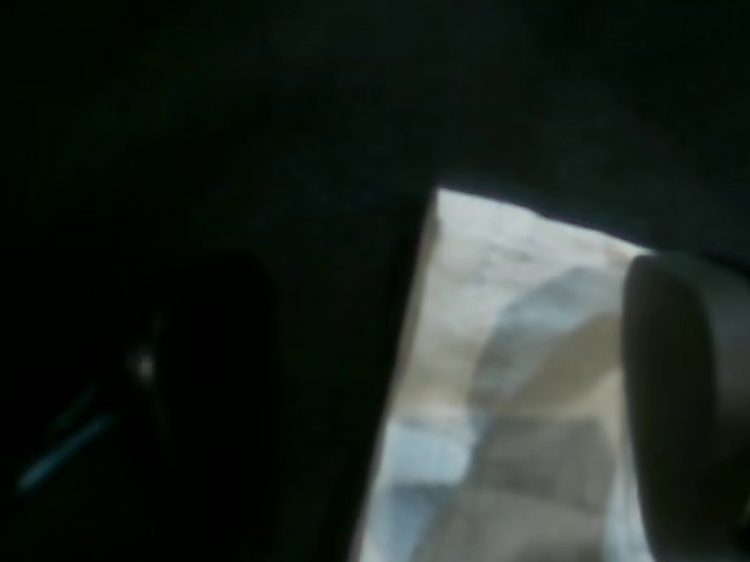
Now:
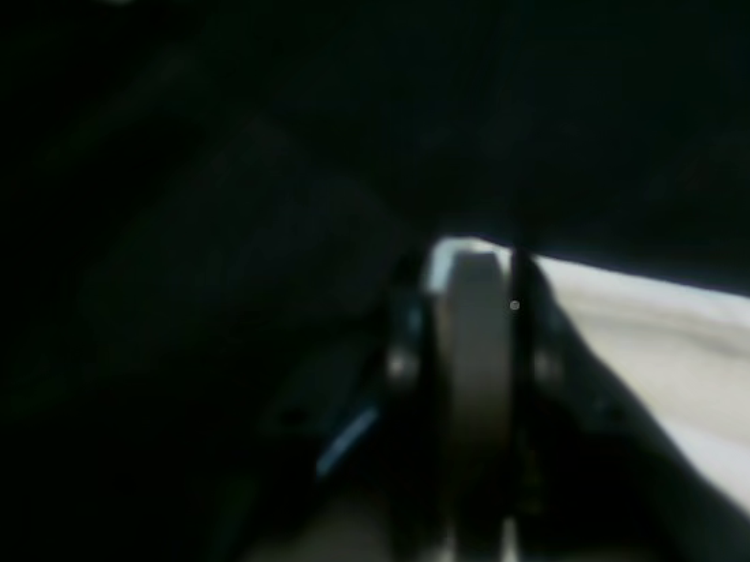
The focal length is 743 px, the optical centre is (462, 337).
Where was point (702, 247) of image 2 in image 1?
out of view
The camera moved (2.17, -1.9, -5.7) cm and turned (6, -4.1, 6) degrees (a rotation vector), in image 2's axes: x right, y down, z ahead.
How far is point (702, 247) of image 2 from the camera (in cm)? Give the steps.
Match in image 1: out of view, so can't triangulate
Depth ≈ 18.6 cm
